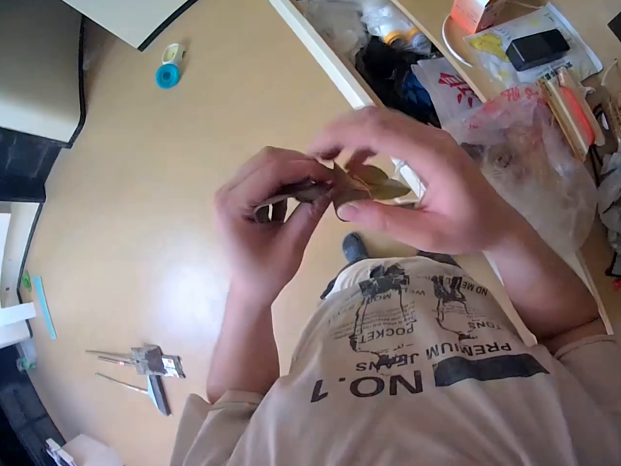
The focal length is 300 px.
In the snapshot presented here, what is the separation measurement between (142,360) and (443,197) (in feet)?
7.55

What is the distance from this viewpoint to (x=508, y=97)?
36.4 centimetres

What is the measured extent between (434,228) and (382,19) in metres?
0.59

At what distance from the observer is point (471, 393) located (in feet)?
0.62

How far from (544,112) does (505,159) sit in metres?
0.12

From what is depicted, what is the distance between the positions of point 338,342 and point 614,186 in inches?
21.85

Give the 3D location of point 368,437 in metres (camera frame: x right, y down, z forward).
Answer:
(0.033, 0.153, 0.182)

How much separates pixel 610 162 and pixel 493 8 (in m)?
0.38

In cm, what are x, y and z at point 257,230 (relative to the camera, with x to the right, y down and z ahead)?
(-3.7, -0.1, 20.8)

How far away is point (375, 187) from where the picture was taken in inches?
7.79

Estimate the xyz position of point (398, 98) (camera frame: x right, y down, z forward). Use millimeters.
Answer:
(187, -305, 609)

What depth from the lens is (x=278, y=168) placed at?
0.653ft

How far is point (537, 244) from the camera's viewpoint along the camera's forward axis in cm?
21.4

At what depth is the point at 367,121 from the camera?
6.34 inches

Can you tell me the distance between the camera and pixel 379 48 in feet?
1.90

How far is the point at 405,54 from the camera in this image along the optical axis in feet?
1.89

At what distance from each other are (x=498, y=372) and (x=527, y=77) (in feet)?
1.72

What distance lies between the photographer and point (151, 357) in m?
1.75
